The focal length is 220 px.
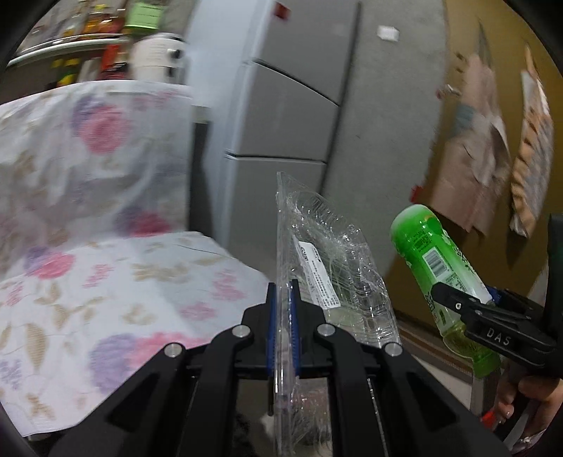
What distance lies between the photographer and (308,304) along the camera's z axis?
0.098 m

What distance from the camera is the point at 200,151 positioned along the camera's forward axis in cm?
62.0

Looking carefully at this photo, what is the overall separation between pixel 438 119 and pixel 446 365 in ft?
3.635

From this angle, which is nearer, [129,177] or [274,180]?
[129,177]

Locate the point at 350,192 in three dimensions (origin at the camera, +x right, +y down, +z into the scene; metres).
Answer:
(0.327, -0.206, 0.960)

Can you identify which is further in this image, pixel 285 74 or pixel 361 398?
pixel 285 74

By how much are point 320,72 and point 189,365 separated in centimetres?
84.8

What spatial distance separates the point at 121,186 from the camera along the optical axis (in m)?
0.350

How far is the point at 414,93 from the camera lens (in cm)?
63.4

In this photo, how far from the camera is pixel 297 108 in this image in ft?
1.999

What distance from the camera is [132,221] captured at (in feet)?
1.309

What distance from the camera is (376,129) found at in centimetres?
79.7

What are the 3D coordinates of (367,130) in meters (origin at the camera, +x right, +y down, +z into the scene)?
(0.385, -0.468, 0.822)

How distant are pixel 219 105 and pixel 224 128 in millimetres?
84

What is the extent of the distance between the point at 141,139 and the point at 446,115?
97.1 cm

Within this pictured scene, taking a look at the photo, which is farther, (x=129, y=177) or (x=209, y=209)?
(x=209, y=209)

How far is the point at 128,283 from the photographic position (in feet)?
0.880
